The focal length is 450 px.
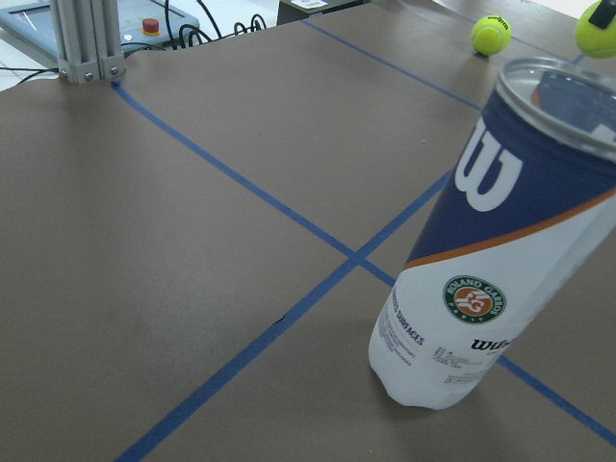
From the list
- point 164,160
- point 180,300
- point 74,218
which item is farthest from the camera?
point 164,160

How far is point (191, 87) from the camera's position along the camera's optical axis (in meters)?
0.554

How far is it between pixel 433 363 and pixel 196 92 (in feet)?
1.428

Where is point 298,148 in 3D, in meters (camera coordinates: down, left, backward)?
(-0.094, 0.010, -0.500)

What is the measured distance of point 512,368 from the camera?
1.106 ft

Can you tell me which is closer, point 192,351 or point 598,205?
point 598,205

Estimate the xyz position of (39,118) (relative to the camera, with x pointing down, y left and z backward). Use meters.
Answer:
(-0.116, 0.273, -0.453)

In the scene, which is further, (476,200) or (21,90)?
(21,90)

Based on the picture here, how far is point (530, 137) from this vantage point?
6.61 inches

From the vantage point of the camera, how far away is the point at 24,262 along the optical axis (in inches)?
12.91

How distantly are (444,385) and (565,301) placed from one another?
203 millimetres

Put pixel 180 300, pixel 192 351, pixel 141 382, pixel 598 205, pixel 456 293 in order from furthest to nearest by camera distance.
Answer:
pixel 180 300, pixel 192 351, pixel 141 382, pixel 456 293, pixel 598 205

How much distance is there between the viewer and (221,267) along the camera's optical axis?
14.09 inches

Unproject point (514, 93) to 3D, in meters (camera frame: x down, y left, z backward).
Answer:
(-0.053, -0.079, -0.170)

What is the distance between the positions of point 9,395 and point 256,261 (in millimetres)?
186

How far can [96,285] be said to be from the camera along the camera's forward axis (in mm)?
325

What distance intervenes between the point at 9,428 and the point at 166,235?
0.171 metres

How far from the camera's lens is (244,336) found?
31.7cm

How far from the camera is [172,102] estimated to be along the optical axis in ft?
1.710

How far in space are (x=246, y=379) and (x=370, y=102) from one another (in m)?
0.439

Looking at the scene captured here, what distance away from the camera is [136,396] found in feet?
0.896

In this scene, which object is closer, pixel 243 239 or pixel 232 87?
pixel 243 239

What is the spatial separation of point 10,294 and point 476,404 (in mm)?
332
